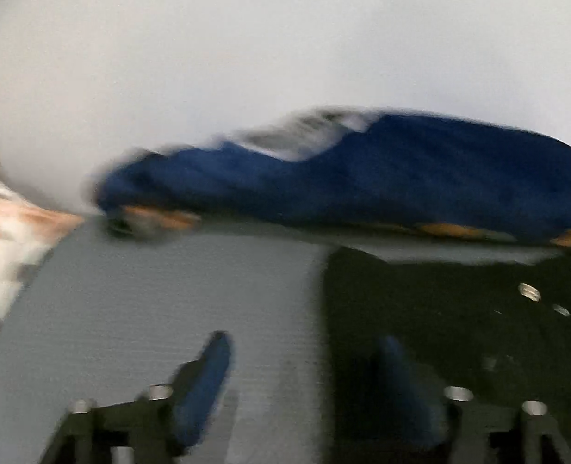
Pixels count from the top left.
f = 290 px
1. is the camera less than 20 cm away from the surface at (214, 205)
No
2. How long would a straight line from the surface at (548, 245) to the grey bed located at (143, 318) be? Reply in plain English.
roughly 40.8 cm
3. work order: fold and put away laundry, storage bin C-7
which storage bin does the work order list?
it lists bin C-7.
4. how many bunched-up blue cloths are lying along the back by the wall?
there's one.
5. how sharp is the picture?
pretty blurry and soft
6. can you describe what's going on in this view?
a dark piece of fabric lies on a flat grey surface, with a bunched-up dark blue cloth behind it. there's a plain pale wall at the back, and the dark gripper fingers show along the bottom edge.
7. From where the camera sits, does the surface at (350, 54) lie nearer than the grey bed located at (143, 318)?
No
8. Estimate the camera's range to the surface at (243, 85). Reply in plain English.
Depth: 28.4 cm.
